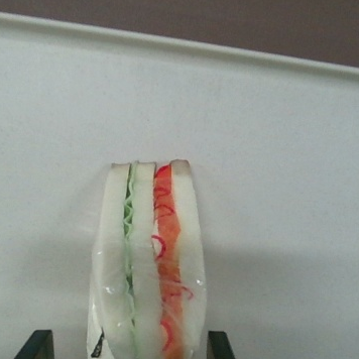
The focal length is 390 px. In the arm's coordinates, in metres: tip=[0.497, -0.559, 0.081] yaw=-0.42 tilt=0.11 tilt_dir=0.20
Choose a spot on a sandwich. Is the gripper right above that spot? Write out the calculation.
Sandwich: at (149, 297)
Going straight down, the gripper lands at: (131, 346)
Offset right in the picture ≈ 0.008 m
Offset up in the picture ≈ 0.020 m
Picture right, in the arm's axes = (cos(yaw), sin(yaw)) = (cos(-0.42), sin(-0.42)) = (0.913, -0.408)
Picture up, in the arm's axes = (-sin(yaw), cos(yaw)) = (0.408, 0.913)
Move = offset right × picture right + offset up × picture up = 0.008 × (0.913, -0.408) + 0.020 × (0.408, 0.913) = (0.015, 0.015) m
Goal = tip + move = (0.497, -0.559) + (0.015, 0.015) = (0.512, -0.544) m
Distance to move = √(0.015² + 0.015²) = 0.021 m
Lined up (within 0.02 m)? 0.021 ≥ 0.02, so no
